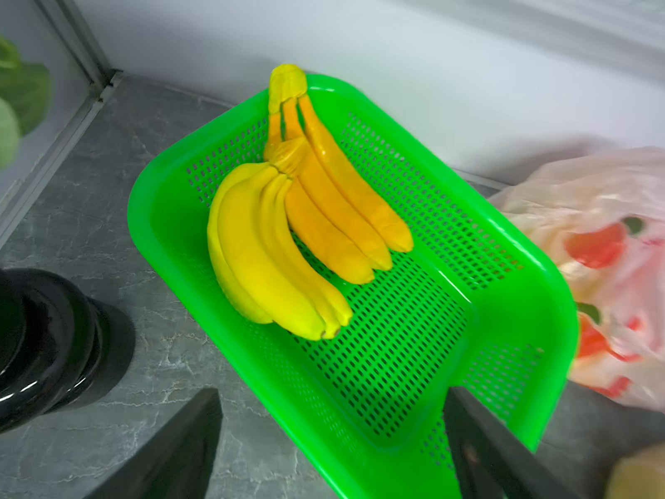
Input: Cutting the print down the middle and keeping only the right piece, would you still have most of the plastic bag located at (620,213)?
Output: Yes.
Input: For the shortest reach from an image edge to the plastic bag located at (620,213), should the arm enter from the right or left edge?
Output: Right.
